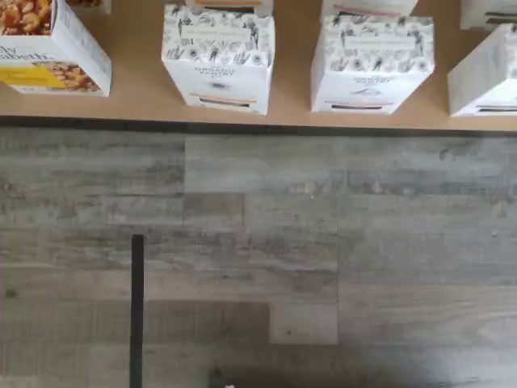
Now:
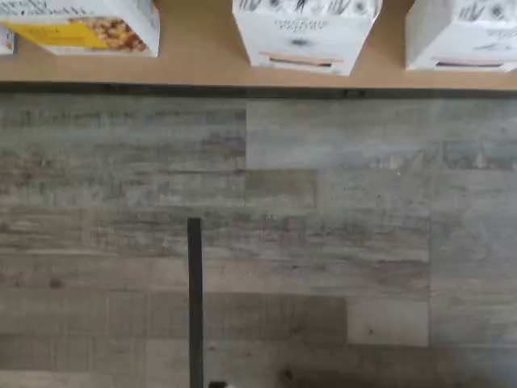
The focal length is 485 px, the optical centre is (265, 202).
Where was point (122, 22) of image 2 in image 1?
[77, 66]
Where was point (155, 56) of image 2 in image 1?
[106, 96]
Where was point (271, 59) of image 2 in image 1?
[200, 99]
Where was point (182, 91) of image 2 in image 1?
[131, 127]
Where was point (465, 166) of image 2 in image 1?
[366, 191]
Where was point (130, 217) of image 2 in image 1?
[81, 233]
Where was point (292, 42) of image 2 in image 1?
[212, 85]
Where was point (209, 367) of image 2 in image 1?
[147, 368]
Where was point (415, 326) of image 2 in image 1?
[327, 326]
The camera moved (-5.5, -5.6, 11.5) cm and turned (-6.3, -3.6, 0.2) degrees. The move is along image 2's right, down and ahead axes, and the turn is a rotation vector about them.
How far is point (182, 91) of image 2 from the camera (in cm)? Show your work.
In image 1: (131, 127)
Lens distortion: small
With the camera's turn undone = (131, 127) rotated by (6.3, 3.6, -0.2) degrees = (160, 73)
Parallax in x = 160 - 182 = -22 px
Pixels from centre = 160 - 265 = -105 px
Depth = (focal length * move right - pixels from centre * move ahead) / parallax = (485 * (-5.5) - (-105) * 11.5) / (-22) = (-2667.5 - (-1207.5)) / (-22) = -1460 / (-22) = 66.4 cm
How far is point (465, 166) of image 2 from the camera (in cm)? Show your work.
In image 1: (366, 191)
Lens distortion: small
With the camera's turn undone = (366, 191) rotated by (6.3, 3.6, -0.2) degrees = (399, 136)
Parallax in x = 399 - 465 = -66 px
Pixels from centre = 399 - 265 = 134 px
Depth = (focal length * move right - pixels from centre * move ahead) / parallax = (485 * (-5.5) - 134 * 11.5) / (-66) = (-2667.5 - 1541) / (-66) = -4208.5 / (-66) = 63.8 cm
